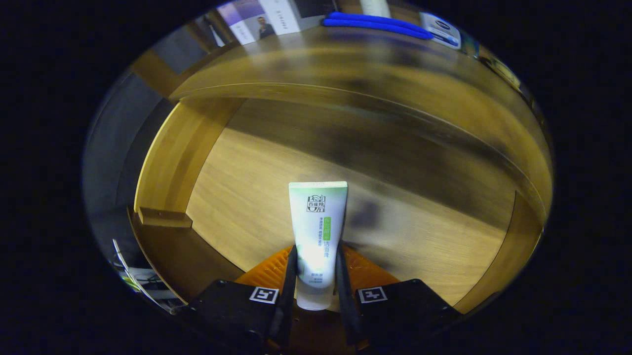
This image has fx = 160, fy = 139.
The point at column 249, row 145 sits 0.18 m from the camera.
The point at column 241, row 120 sits 0.19 m from the camera.
The point at column 385, row 190 sits 0.14 m from the camera.
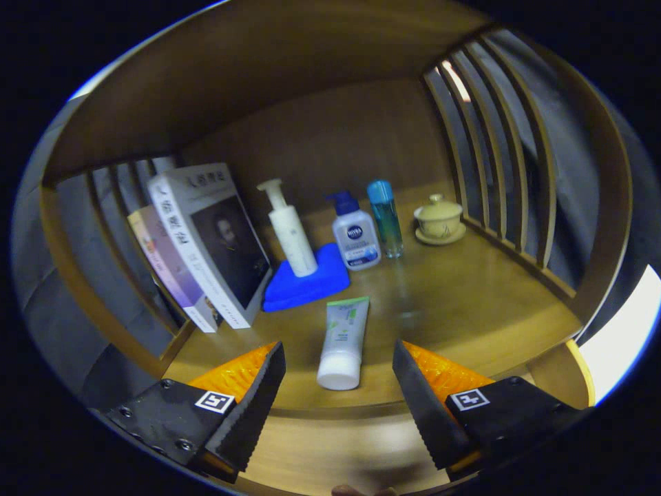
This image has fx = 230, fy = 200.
The point at column 299, row 213 sits 0.42 m from the camera.
The point at column 289, row 170 sits 0.38 m from the camera.
The point at column 450, row 270 sits 0.27 m from the camera.
